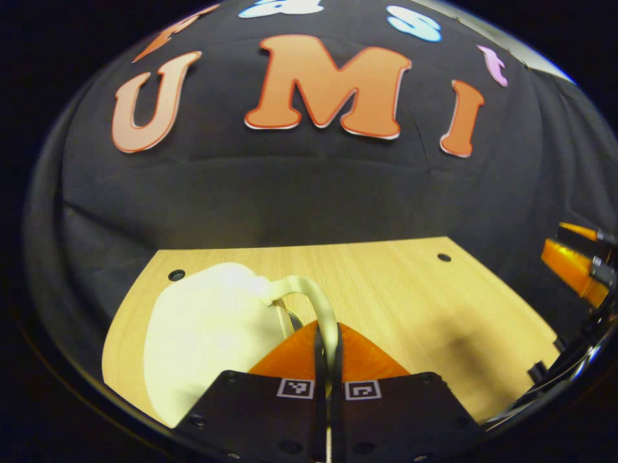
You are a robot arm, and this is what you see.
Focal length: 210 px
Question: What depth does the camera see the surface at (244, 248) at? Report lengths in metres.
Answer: The camera is 0.656 m from the surface at (244, 248).

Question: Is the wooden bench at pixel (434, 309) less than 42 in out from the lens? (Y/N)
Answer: Y

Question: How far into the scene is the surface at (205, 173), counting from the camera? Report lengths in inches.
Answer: Roughly 18.5 in from the viewpoint.

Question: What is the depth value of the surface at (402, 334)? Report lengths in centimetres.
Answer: I'd say 37.7 cm.

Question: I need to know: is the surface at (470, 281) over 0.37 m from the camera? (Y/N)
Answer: Y

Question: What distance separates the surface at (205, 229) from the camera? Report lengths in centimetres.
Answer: Close to 57.5 cm.

